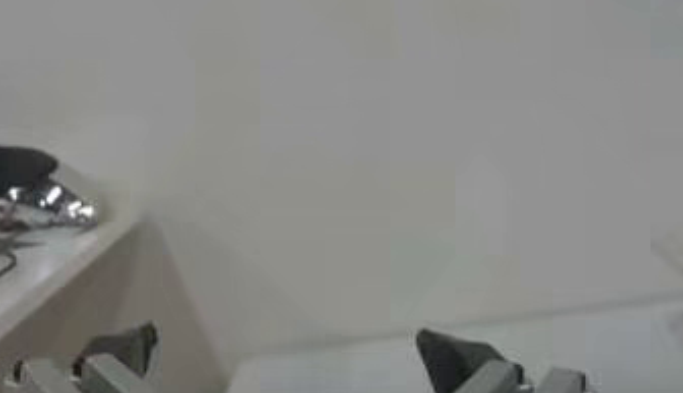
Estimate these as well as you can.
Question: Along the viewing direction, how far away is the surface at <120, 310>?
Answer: I'd say 32.6 in.

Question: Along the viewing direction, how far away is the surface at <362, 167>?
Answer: I'd say 29.8 in.

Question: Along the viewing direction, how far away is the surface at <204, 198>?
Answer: I'd say 30.9 in.

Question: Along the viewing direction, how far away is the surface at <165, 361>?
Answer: I'd say 32.9 in.

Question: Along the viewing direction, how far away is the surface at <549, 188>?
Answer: I'd say 29.2 in.

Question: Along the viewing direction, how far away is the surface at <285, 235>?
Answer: I'd say 30.8 in.

